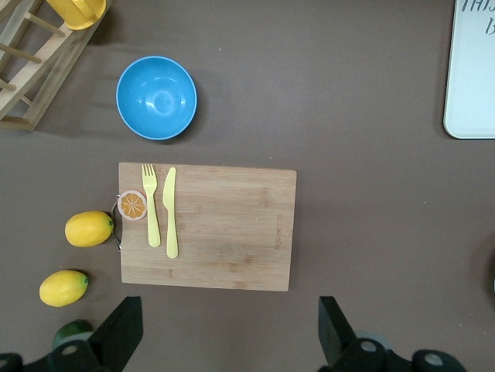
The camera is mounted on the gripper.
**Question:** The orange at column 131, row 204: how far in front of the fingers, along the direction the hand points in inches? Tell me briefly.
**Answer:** Around 15.6 inches to go.

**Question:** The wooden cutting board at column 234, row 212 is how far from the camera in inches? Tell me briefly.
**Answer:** It's 22.2 inches away.

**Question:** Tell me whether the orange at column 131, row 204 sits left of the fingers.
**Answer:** Yes.

